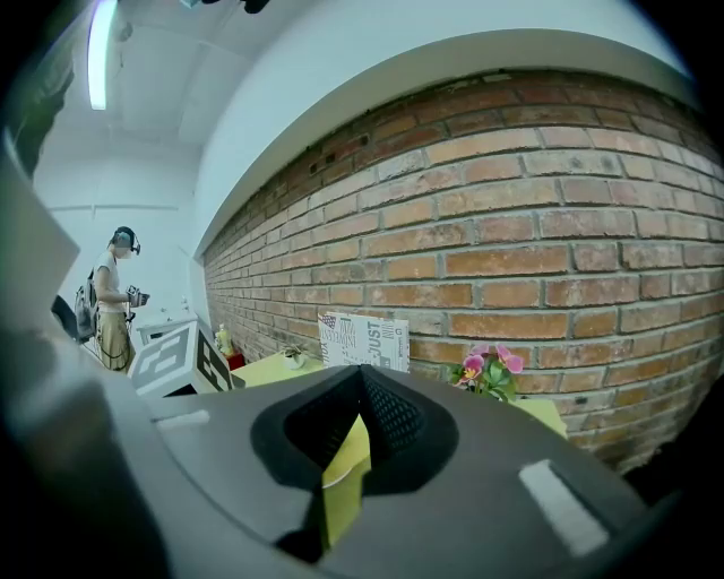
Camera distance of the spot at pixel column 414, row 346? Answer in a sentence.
That's 14.0 inches.

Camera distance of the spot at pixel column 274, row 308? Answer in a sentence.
That's 26.4 inches.

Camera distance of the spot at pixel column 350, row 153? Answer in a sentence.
That's 15.6 inches.

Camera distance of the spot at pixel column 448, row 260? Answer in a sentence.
That's 11.9 inches.

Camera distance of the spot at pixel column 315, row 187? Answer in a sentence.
That's 18.8 inches.

